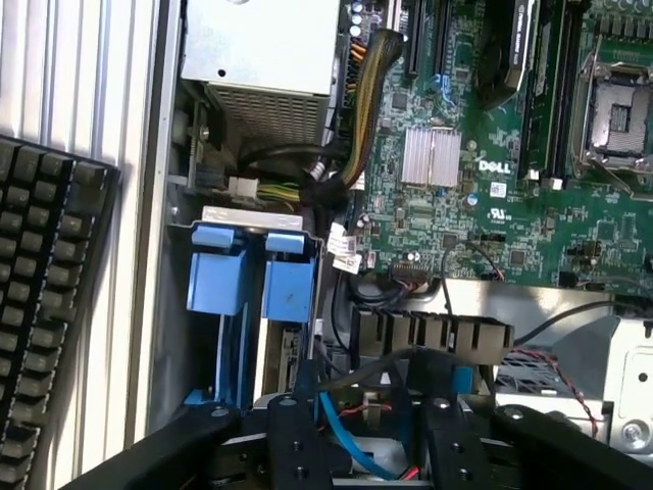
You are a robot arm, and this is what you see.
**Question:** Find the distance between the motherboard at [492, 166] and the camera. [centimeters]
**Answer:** In camera coordinates, the motherboard at [492, 166] has a depth of 32.4 centimeters.

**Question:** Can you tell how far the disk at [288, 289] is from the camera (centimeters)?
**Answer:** In camera coordinates, the disk at [288, 289] has a depth of 18.1 centimeters.

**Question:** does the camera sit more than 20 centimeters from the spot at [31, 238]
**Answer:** yes

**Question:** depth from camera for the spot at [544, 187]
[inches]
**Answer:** The range from the camera to the spot at [544, 187] is 12.2 inches.

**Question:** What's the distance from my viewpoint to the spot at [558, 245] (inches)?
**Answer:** The camera is separated from the spot at [558, 245] by 13.0 inches.

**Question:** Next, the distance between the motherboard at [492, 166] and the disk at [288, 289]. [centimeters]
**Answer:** A string stretched from the motherboard at [492, 166] to the disk at [288, 289] would measure 22.5 centimeters.

